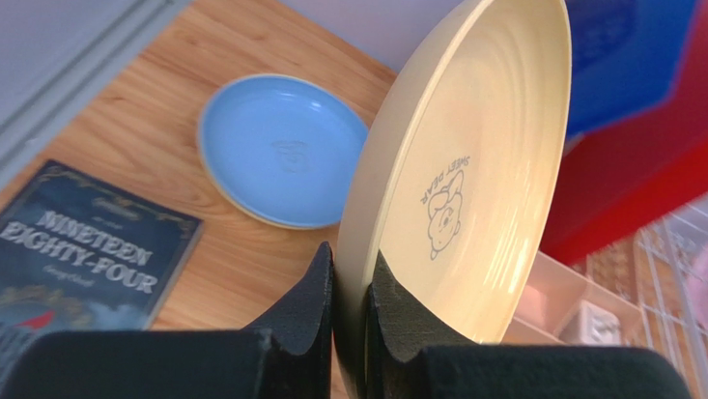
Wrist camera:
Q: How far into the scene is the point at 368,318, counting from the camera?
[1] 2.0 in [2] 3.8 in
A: [2] 3.8 in
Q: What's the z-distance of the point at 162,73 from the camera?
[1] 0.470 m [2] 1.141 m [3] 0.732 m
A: [1] 0.470 m
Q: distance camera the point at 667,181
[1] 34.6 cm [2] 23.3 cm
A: [1] 34.6 cm
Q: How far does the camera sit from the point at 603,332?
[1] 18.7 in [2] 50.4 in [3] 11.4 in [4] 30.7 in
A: [1] 18.7 in
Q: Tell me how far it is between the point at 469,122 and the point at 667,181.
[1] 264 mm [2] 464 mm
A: [1] 264 mm
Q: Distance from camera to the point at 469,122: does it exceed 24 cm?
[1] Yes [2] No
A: [2] No
